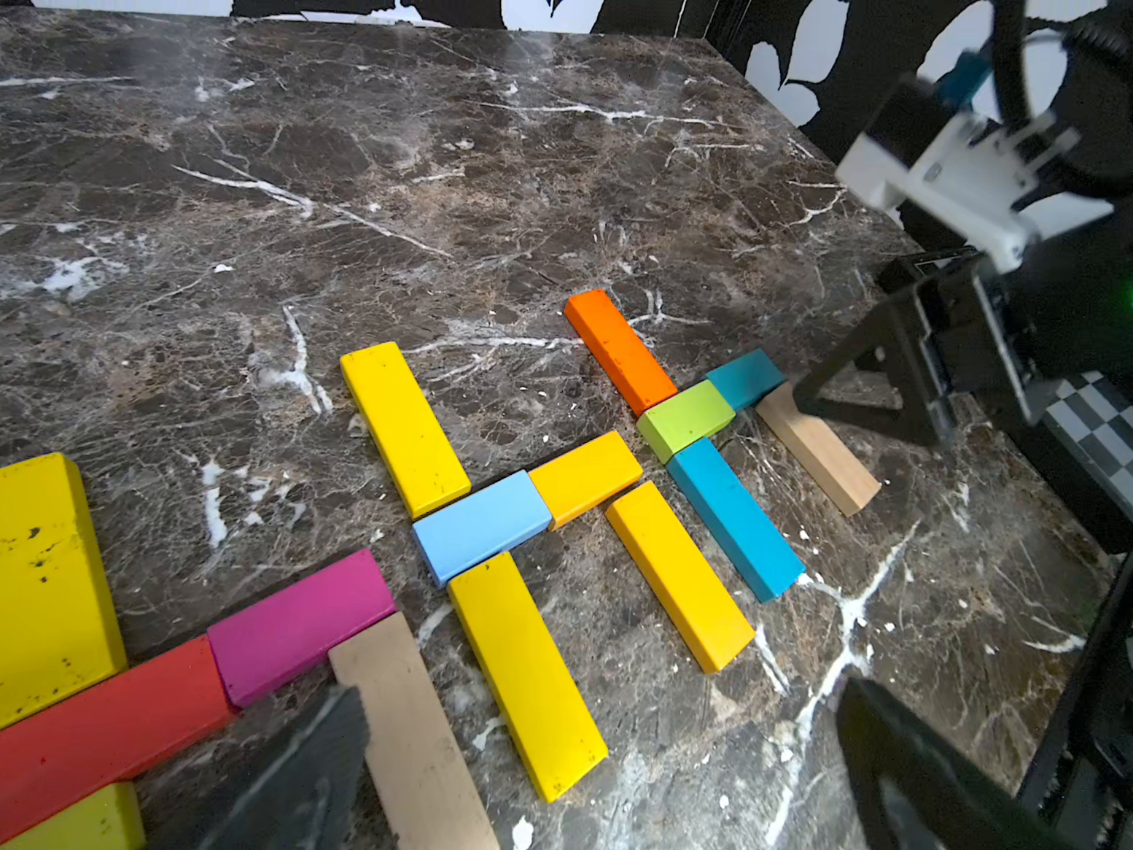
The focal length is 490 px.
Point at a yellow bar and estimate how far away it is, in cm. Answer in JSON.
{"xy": [523, 673], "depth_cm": 20.7}
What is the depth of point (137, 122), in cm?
31.0
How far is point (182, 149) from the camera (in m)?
0.310
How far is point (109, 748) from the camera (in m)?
0.159
